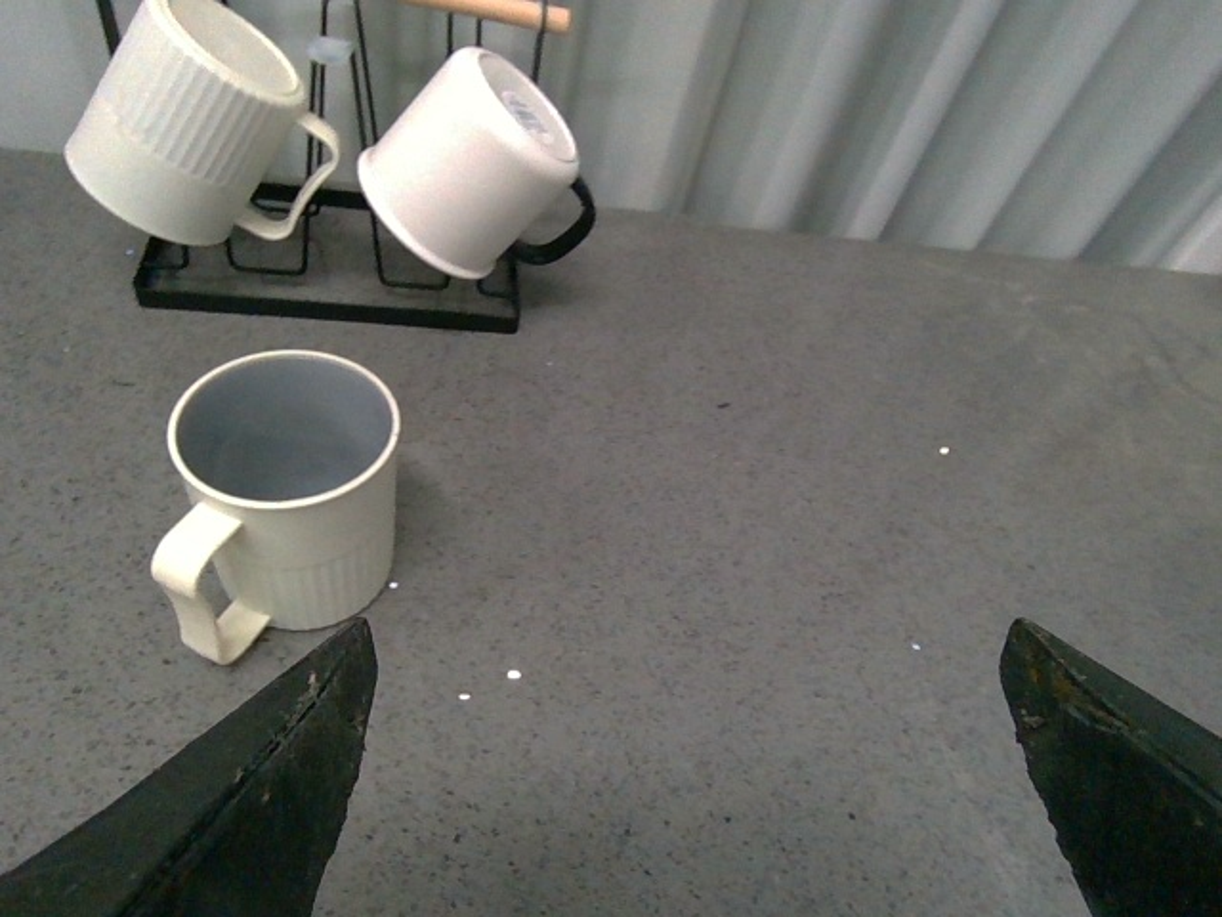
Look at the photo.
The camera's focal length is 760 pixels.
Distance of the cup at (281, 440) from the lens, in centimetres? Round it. I'd estimate 33 centimetres.
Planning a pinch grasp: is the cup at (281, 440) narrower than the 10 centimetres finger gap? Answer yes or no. yes
